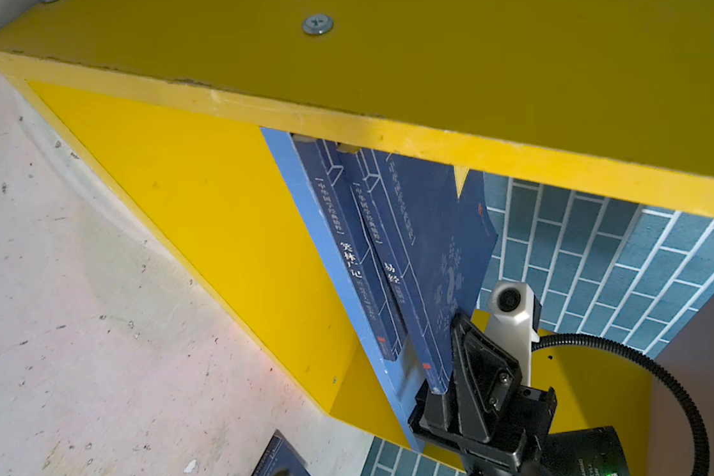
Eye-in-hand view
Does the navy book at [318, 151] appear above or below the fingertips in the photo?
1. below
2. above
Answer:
2
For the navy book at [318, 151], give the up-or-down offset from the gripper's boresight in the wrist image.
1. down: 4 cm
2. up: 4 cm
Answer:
2
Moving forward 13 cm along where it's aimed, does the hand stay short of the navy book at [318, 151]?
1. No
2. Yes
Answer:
1
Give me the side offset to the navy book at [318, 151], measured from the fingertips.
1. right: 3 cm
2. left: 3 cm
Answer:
2
